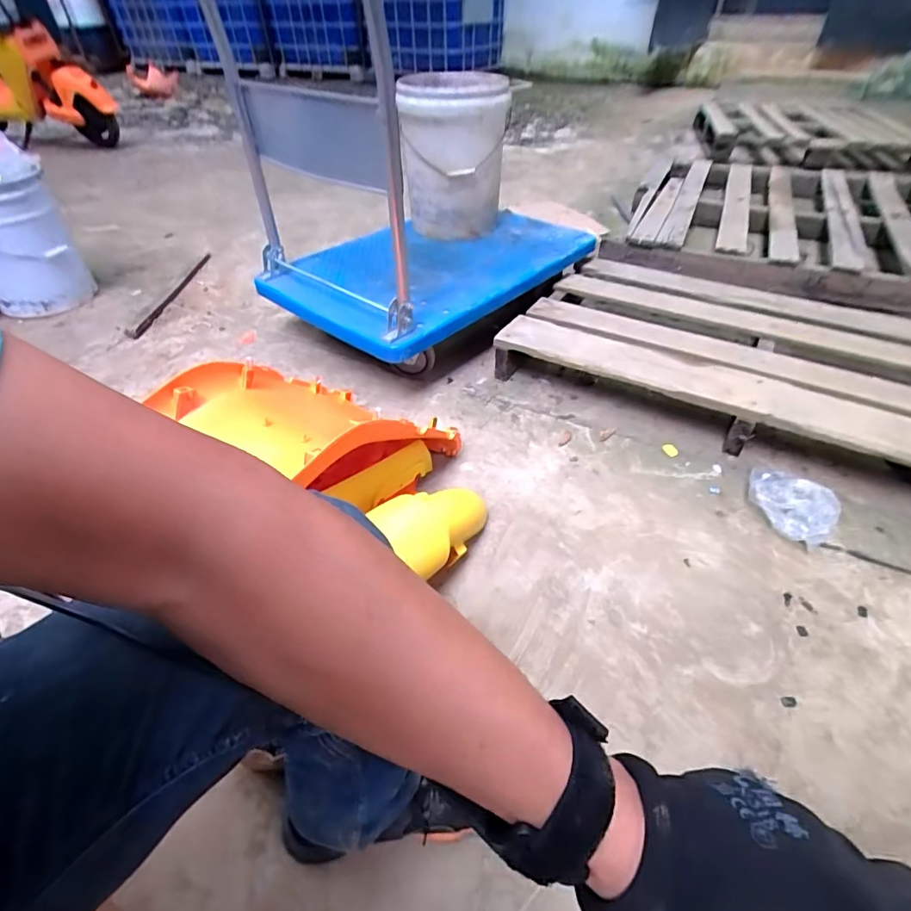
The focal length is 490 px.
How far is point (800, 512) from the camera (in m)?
0.876
